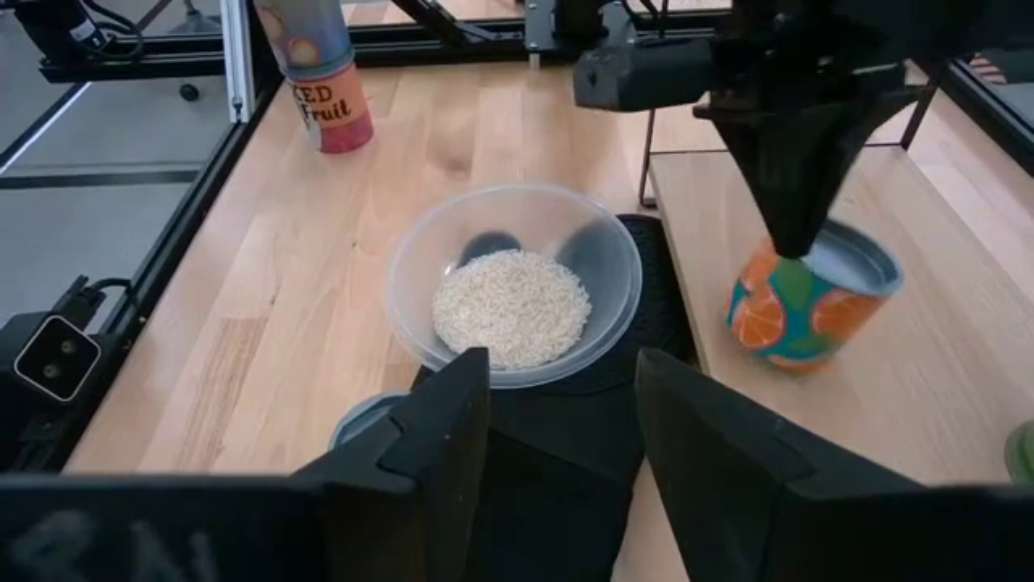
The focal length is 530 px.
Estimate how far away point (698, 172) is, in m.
0.40
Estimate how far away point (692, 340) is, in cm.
34.0
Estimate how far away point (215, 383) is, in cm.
35.0
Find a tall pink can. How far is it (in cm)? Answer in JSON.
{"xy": [320, 73], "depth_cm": 45.7}
